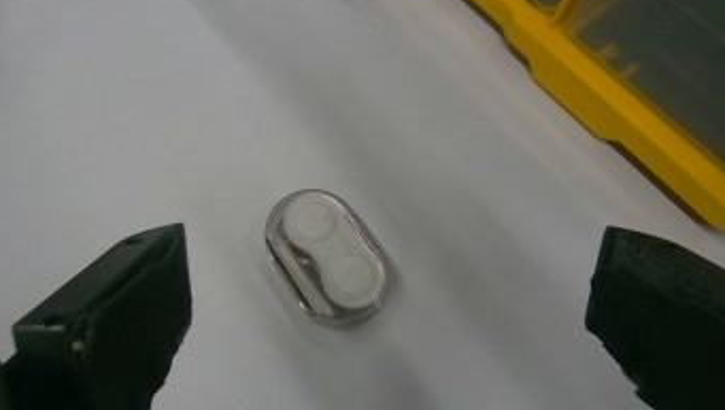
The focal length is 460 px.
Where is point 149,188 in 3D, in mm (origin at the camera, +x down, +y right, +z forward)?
(-8, -105, 223)

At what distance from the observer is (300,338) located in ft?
0.649

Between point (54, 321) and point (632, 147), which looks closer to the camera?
point (54, 321)

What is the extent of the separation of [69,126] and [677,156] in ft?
0.985

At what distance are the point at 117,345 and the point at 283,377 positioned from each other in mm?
137

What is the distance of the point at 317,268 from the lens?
19.5cm

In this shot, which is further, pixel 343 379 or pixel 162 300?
pixel 343 379

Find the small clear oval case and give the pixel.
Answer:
(328, 255)

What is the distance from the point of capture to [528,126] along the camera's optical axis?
252 millimetres

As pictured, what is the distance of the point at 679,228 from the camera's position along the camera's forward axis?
0.232 m

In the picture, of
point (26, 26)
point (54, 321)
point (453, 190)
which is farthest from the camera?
point (26, 26)

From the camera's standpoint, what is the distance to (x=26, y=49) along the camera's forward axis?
0.253m

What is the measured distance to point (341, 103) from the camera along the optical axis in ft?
0.824

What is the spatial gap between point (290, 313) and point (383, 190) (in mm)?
75

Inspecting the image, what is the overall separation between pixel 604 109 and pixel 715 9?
6.0cm

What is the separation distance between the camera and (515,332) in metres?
0.205

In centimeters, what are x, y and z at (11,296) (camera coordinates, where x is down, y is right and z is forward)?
(4.1, -15.6, 19.6)

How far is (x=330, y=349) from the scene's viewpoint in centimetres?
19.7
